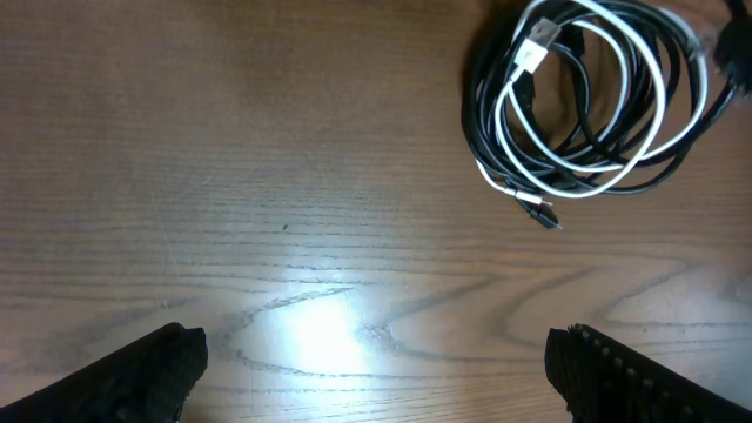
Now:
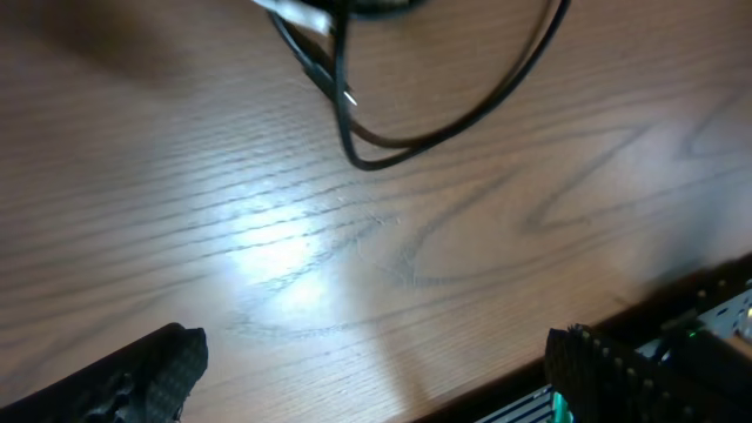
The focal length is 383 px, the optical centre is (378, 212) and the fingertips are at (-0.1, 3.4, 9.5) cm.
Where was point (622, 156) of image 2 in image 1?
[676, 281]
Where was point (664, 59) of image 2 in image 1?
[711, 217]
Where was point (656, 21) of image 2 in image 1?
[705, 190]
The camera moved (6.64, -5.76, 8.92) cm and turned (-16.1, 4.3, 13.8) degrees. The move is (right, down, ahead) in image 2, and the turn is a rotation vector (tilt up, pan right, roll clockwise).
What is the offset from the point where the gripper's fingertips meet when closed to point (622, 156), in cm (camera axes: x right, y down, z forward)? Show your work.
Match in image 1: (676, 281)
Lens distortion: small
Without the rotation = (676, 281) rotated by (16.1, -4.3, -13.8) degrees = (631, 106)
Disparity in y = 106 - 156 = -50 px
Pixels from centre = 106 - 212 = -106 px
Depth = (focal length × move down - pixels from centre × move ahead) / disparity = (383 × (-5.76) - (-106) × 8.92) / (-50) = (-2206.08 - (-945.52)) / (-50) = -1260.56 / (-50) = 25.2 cm
Right of the camera = (x - centre x) × depth / focal length = (622 - 378) × 25.2 / 383 = 16.1 cm
Down from the camera = (y - centre y) × depth / focal length = (156 - 212) × 25.2 / 383 = -3.7 cm
From the fingertips = (right, down, depth) - fingertips = (16.1, -3.7, 25.2) - (-0.1, 3.4, 9.5) = (16.2, -7.1, 15.7) cm
Between the fingers? no
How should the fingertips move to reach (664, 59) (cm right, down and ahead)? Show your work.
Match in image 1: (711, 217)
Lens distortion: small
Without the rotation = (711, 217) rotated by (16.1, -4.3, -13.8) degrees = (662, 33)
Disparity in y = 33 - 59 = -26 px
Pixels from centre = 33 - 212 = -179 px
Depth = (focal length × move down - pixels from centre × move ahead) / disparity = (383 × (-5.76) - (-179) × 8.92) / (-26) = (-2206.08 - (-1596.68)) / (-26) = -609.4 / (-26) = 23.4 cm
Right of the camera ≈ 17.7 cm
Down from the camera ≈ -9.5 cm
From the fingertips = (right, down, depth) - fingertips = (17.7, -9.5, 23.4) - (-0.1, 3.4, 9.5) = (17.8, -12.9, 13.9) cm
Between the fingers? no
